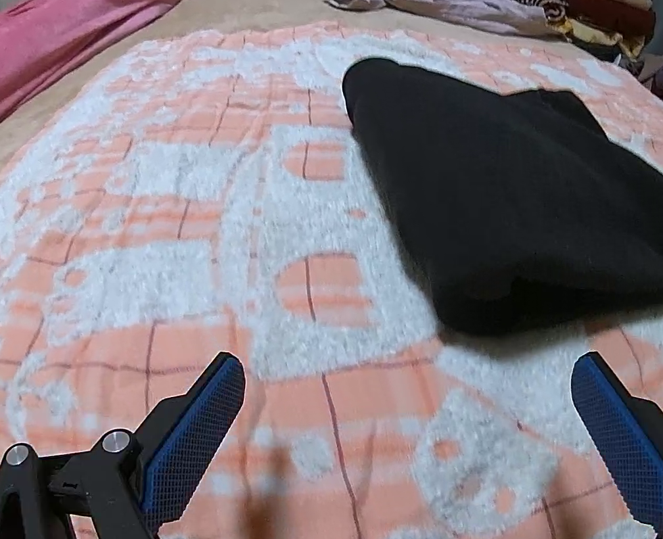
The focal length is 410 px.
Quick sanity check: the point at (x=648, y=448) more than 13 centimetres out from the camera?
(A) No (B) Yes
A
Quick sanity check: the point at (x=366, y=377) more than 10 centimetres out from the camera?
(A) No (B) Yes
B
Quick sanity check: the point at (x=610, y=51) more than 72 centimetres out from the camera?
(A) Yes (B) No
A
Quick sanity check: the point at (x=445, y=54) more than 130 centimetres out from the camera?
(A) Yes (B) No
B
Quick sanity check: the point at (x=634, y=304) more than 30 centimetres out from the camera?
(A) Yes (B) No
B
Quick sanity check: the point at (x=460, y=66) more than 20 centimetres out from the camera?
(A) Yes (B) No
A
